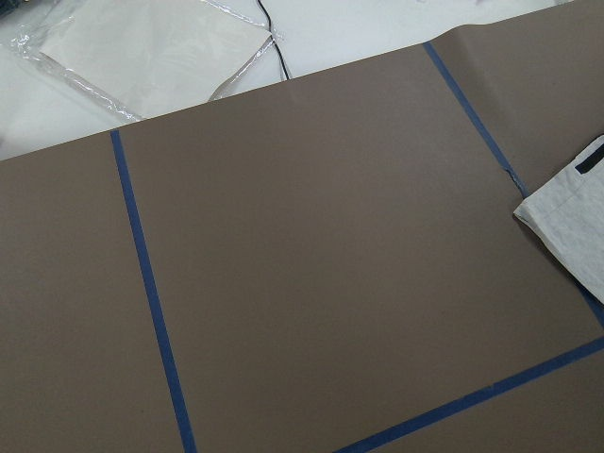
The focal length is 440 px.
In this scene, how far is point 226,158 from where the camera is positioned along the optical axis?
0.490m

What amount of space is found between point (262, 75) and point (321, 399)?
1.584 feet

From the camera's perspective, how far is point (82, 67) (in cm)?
66.3

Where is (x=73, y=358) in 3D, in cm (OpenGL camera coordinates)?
(-21.0, -11.8, -40.1)

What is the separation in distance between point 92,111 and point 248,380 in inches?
18.27

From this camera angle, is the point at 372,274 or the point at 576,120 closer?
the point at 372,274

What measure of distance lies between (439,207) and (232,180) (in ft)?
0.736

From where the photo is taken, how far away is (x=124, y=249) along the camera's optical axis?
0.445m

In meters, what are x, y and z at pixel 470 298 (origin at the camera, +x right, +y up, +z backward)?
(0.164, -0.068, -0.428)

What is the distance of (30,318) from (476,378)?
419 mm

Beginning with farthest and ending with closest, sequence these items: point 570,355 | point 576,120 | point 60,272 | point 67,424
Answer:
point 576,120
point 60,272
point 570,355
point 67,424

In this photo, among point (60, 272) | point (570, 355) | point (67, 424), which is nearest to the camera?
point (67, 424)

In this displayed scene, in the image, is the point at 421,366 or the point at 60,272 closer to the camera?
the point at 421,366

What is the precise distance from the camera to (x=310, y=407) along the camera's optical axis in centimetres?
38.7

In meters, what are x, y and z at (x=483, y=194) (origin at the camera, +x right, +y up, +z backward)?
(0.196, 0.037, -0.475)

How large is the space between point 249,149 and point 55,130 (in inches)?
12.62

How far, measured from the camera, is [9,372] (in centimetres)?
39.5

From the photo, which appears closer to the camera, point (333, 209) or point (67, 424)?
point (67, 424)

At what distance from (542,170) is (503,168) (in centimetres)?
4.3

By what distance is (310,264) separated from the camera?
44.1cm

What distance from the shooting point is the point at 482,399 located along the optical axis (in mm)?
391

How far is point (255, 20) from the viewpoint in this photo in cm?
71.4

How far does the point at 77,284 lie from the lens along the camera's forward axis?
42.9cm
